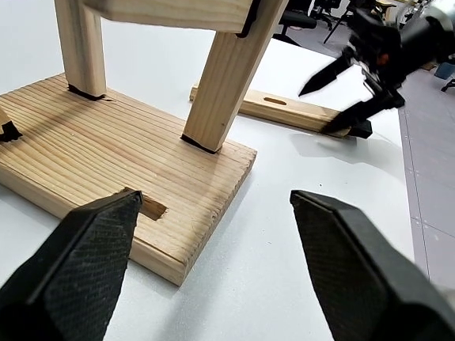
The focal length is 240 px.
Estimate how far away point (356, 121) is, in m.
0.309
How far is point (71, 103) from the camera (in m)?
0.242
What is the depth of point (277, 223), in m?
0.212
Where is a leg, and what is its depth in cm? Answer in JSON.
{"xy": [234, 58], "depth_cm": 18.3}
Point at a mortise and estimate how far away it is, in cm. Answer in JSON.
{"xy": [151, 209], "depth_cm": 17.2}
